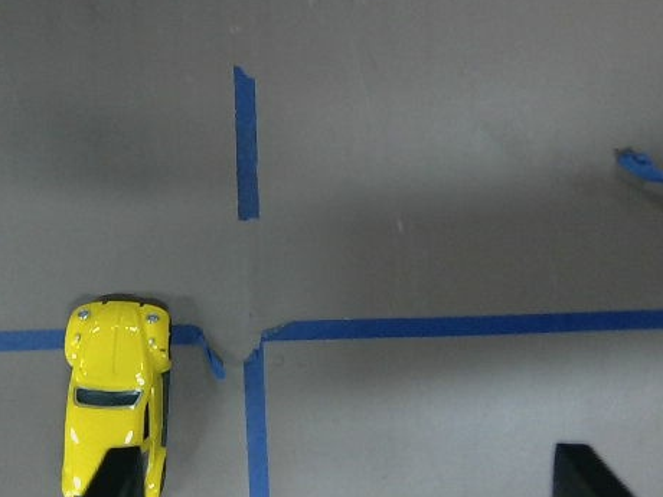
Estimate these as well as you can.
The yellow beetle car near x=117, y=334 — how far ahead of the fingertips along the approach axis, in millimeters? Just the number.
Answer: 147
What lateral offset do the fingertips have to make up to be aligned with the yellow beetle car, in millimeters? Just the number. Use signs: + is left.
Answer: +96
